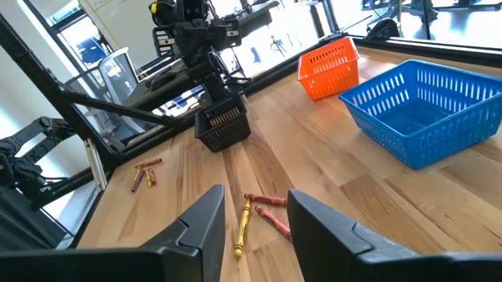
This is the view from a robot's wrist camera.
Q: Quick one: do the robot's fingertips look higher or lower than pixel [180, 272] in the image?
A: higher
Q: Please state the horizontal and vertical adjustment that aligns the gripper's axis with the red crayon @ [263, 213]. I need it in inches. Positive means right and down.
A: [0.8, 5.4]
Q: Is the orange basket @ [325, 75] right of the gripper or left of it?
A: right
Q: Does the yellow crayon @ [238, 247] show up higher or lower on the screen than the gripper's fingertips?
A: lower
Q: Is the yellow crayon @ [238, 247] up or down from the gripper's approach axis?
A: down
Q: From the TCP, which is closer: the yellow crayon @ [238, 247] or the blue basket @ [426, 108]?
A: yellow crayon
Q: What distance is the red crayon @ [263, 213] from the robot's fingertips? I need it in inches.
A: 9.5
